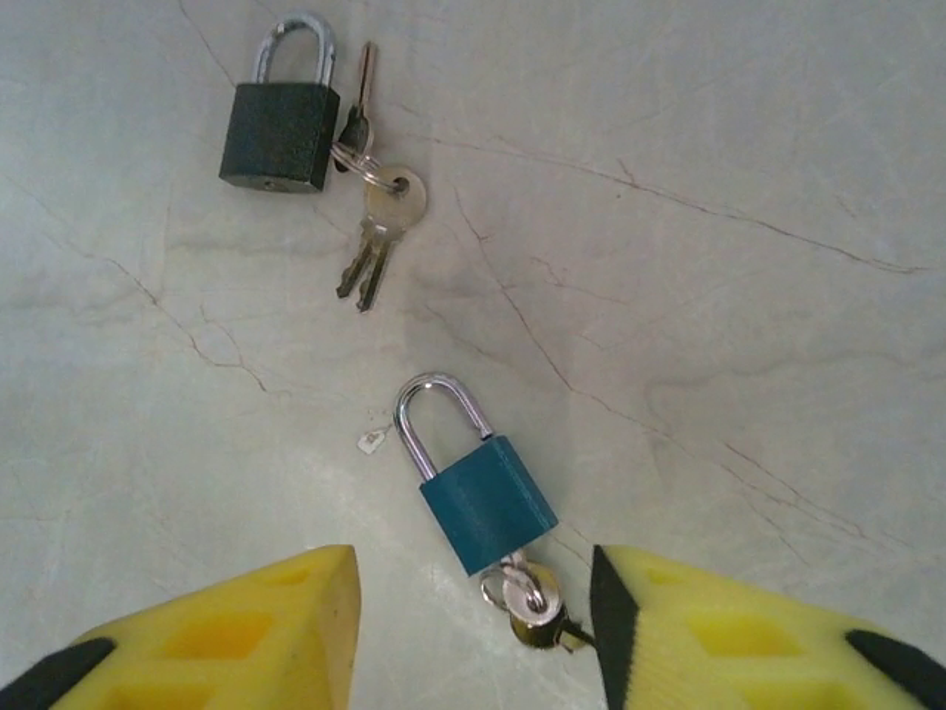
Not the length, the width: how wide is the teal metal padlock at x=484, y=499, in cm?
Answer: 2.4cm.
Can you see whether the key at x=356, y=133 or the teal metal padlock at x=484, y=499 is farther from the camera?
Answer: The key.
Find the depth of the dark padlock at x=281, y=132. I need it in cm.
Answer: 15.9cm.
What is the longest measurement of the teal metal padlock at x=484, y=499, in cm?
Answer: 5.0cm.
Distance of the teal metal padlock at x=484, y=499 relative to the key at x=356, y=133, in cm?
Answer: 10.4cm.
